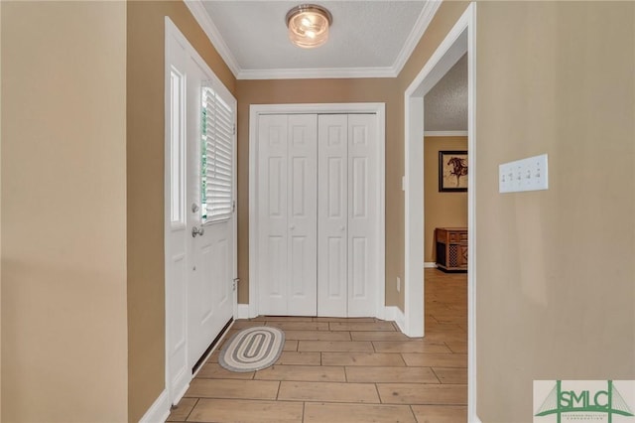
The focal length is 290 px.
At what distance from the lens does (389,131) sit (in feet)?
9.18

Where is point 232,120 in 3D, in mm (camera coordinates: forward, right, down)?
(2711, -799, -855)

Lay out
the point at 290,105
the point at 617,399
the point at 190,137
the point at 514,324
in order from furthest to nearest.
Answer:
the point at 290,105, the point at 190,137, the point at 514,324, the point at 617,399

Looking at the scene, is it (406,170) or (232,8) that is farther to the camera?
(406,170)

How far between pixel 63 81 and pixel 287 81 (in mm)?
1922

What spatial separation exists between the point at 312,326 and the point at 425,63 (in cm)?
238

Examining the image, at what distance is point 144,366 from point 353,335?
1.66 meters

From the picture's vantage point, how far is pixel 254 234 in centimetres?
288

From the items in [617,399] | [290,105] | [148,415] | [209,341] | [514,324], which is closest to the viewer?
[617,399]

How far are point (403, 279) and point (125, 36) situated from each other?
248cm

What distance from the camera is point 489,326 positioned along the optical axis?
1.29m

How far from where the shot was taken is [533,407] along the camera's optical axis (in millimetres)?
1040

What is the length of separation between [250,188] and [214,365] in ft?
5.14

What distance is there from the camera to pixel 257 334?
2.52 meters

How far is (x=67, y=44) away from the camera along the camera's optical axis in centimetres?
125

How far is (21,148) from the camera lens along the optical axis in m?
1.25

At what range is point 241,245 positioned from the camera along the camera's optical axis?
288cm

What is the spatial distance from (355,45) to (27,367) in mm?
2825

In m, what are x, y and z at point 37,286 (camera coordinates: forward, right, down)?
(1.26, -1.23, 0.33)

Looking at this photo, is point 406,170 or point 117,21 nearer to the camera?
point 117,21

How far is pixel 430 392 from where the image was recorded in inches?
68.1

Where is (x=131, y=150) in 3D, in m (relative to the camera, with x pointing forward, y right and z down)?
(1.25, -0.81, -0.27)
